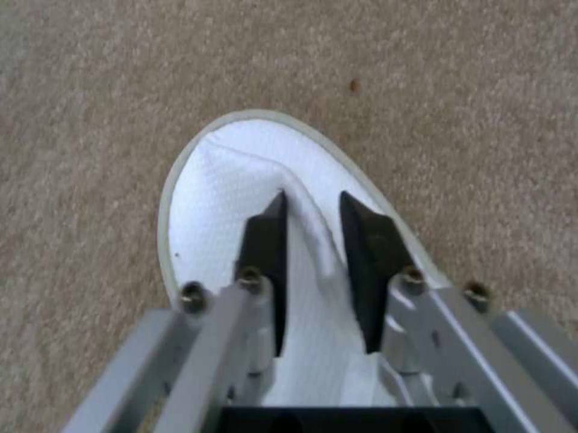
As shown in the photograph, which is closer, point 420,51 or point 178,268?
point 178,268

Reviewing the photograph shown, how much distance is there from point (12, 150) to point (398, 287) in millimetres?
264

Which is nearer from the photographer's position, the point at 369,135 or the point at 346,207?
the point at 346,207

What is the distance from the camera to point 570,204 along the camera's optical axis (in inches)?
6.11

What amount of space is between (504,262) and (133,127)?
235mm

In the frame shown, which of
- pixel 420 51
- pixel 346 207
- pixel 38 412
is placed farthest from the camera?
pixel 420 51

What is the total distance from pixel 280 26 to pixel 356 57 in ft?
0.194

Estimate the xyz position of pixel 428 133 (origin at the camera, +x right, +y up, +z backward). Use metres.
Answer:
(0.085, 0.038, -0.176)

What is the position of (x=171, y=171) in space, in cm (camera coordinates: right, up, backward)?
(-7.4, 2.1, -18.2)

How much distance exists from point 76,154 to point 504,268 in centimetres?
26.9

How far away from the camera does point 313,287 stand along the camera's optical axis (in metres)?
0.128

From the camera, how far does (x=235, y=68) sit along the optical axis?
0.205m

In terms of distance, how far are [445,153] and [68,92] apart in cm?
26.6

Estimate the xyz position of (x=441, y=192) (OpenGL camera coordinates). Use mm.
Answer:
(87, 10, -164)

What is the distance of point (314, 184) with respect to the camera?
14.6 centimetres

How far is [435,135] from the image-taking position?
0.175 meters

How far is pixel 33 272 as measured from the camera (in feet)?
0.574

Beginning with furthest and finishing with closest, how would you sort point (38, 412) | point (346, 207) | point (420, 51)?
point (420, 51) > point (38, 412) > point (346, 207)

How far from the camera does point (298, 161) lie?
15.1 centimetres

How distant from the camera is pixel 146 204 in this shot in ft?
0.593

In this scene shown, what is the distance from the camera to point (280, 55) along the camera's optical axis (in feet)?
0.672

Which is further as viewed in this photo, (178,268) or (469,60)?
(469,60)

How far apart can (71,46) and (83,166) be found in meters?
0.091
